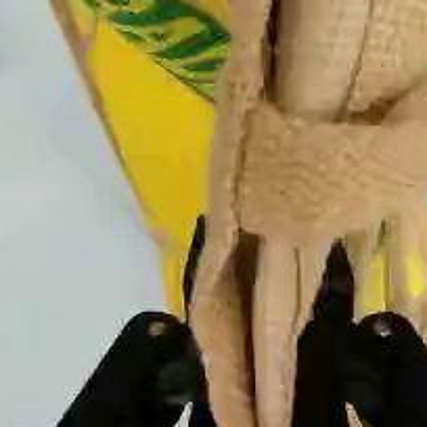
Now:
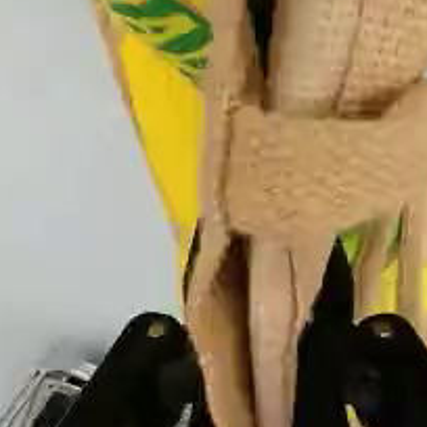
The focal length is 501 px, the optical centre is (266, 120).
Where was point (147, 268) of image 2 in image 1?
[61, 373]
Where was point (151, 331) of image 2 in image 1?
on the gripper
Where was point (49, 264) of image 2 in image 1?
out of view
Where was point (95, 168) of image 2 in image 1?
out of view
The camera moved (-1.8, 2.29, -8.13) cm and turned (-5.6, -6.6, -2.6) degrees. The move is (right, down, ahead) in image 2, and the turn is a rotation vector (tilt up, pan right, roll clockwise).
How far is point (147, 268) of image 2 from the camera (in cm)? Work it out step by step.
In image 1: (61, 373)
Lens distortion: small
Corrected for the turn = (61, 373) rotated by (5.6, 6.6, 2.6) degrees = (123, 298)
Parallax in y = 298 - 268 = 30 px
Pixels from centre = 298 - 120 = 178 px
Depth = (focal length * move down - pixels from centre * move ahead) / parallax = (501 * 2.29 - 178 * (-8.13)) / 30 = (1147.29 - (-1447.14)) / 30 = 2594.43 / 30 = 86.5 cm
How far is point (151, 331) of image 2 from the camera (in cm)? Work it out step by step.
In image 1: it moves with the camera, so can't triangulate
Estimated depth: about 12.2 cm
